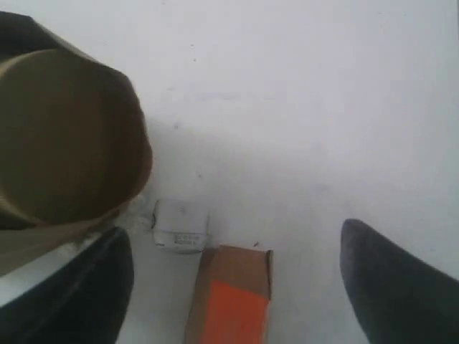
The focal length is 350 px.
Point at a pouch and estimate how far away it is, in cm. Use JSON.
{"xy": [234, 302], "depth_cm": 26.4}
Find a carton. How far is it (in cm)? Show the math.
Location: (180, 226)
Opposite edges: (153, 224), (207, 229)
Size in the image = sqrt((207 - 153)^2 + (229 - 224)^2) = 54 px
Physical size: about 4.7 cm
Distance = focal length * physical size / size in the image = 350 * 4.7 / 54 = 30.5 cm
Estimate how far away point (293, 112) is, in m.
0.47
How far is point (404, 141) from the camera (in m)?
0.47
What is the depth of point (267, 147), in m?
0.45
